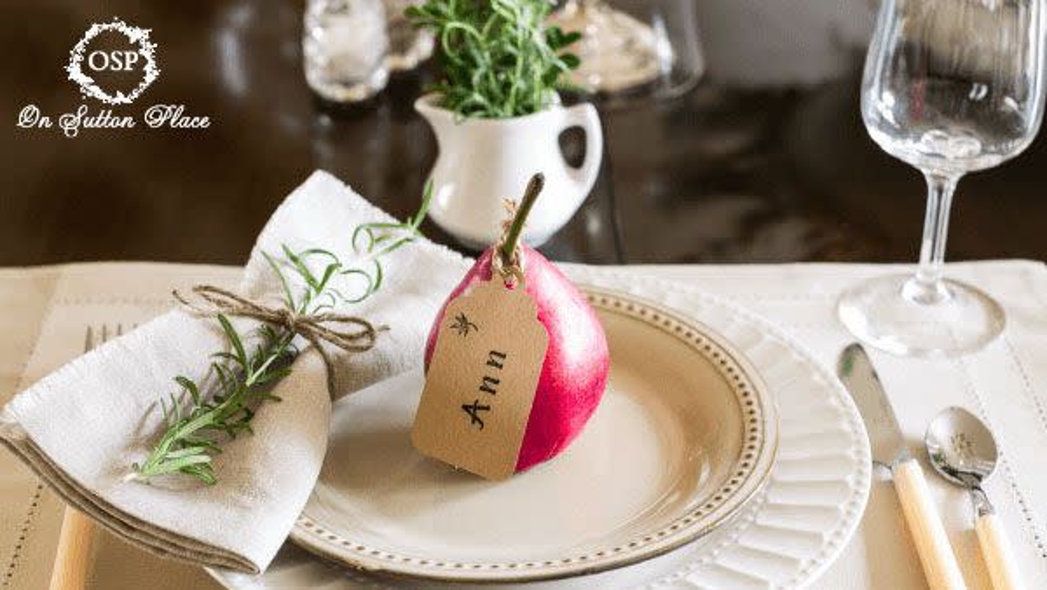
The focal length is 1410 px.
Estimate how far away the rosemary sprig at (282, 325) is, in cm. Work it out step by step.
Edge pixels: (123, 478), (424, 219)
Actual size: about 21.3 cm
Apparent size = sqrt((424 - 123)^2 + (478 - 219)^2) = 397 px
Depth = focal length * actual size / apparent size = 1410 * 21.3 / 397 = 75.6 cm
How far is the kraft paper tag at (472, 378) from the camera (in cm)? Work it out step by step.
Edge pixels: (502, 280), (455, 468)
Actual size: about 10.2 cm
Apparent size = sqrt((502 - 455)^2 + (468 - 280)^2) = 194 px
Depth = focal length * actual size / apparent size = 1410 * 10.2 / 194 = 74.1 cm
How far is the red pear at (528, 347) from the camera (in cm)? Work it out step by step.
Edge pixels: (541, 175), (489, 479)
Actual size: about 16.4 cm
Apparent size = sqrt((541 - 489)^2 + (479 - 175)^2) = 308 px
Depth = focal length * actual size / apparent size = 1410 * 16.4 / 308 = 75.1 cm
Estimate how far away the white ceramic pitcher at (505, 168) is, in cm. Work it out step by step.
Edge pixels: (430, 172), (599, 172)
Actual size: about 12.8 cm
Apparent size = 599 - 430 = 169 px
Depth = focal length * actual size / apparent size = 1410 * 12.8 / 169 = 106.8 cm
